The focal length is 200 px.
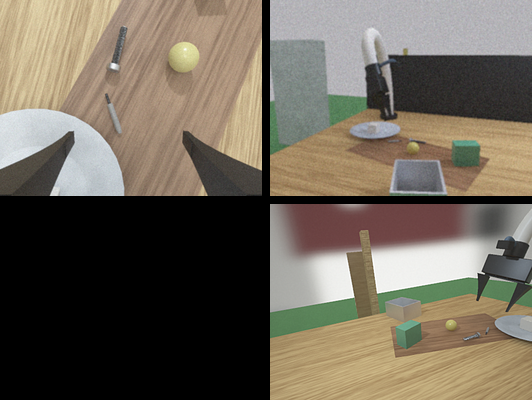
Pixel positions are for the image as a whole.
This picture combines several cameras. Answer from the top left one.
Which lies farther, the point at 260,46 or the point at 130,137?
the point at 260,46

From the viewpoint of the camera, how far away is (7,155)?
23.3 cm

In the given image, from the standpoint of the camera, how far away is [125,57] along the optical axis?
27.6 centimetres

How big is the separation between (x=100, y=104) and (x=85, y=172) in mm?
87

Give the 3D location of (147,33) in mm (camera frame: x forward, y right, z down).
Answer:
(285, 24, -91)

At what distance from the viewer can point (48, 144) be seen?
0.793 feet

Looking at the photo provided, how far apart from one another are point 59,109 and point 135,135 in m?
0.103

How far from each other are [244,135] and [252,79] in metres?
0.087

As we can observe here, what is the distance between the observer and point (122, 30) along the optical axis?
26.5 centimetres

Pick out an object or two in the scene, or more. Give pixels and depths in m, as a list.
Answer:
- plug [113,115]: 0.258 m
- plate [42,129]: 0.236 m
- ball [183,57]: 0.252 m
- bolt [117,52]: 0.261 m

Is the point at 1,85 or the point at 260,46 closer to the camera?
the point at 1,85

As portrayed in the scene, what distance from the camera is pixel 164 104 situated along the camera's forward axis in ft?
0.923

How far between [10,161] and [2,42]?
0.474 feet

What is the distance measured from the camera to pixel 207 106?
29.4cm

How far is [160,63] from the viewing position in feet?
0.936

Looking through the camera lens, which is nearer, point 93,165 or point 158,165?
point 93,165

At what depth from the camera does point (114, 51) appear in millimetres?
261

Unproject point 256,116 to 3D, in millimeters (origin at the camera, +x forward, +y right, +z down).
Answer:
(309, 189, 28)
